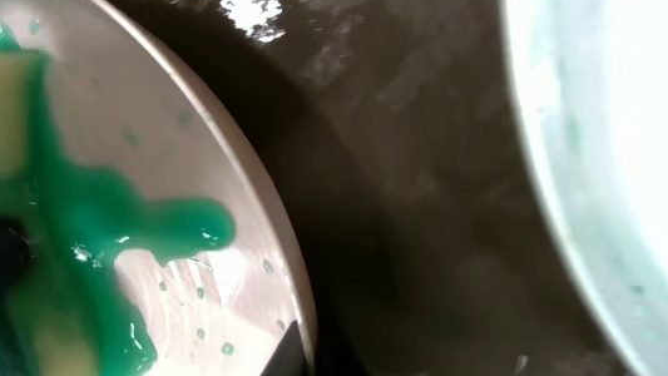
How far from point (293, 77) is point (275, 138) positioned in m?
0.01

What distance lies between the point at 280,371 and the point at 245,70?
62 millimetres

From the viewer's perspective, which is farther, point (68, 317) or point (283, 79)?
point (68, 317)

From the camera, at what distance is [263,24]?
0.280ft

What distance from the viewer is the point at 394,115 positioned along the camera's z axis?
80mm

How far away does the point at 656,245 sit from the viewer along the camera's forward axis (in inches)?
2.66

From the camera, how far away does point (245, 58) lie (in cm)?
8.9

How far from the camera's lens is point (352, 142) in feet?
0.28

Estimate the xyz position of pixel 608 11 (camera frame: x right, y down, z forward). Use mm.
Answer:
(42, -27, 64)

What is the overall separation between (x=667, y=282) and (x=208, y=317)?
9.8 centimetres

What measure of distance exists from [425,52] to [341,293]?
5.5 cm

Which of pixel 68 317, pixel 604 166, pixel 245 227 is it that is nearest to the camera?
pixel 604 166

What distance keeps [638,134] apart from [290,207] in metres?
0.07

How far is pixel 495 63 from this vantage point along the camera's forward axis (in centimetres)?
7.2

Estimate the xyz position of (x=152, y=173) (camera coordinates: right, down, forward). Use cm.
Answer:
(-4.7, -0.4, 10.2)

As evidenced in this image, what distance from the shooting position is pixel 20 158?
0.11 metres

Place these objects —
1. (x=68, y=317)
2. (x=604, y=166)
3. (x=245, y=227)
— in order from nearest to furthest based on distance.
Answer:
(x=604, y=166), (x=245, y=227), (x=68, y=317)

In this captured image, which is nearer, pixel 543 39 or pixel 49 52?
pixel 543 39

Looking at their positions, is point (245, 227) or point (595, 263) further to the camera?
point (245, 227)

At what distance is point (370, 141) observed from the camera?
8.3 centimetres

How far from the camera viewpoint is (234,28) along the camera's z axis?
0.289 ft

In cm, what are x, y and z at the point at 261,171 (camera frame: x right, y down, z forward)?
(-1.7, -0.4, 9.2)

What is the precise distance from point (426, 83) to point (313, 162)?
2.9 centimetres
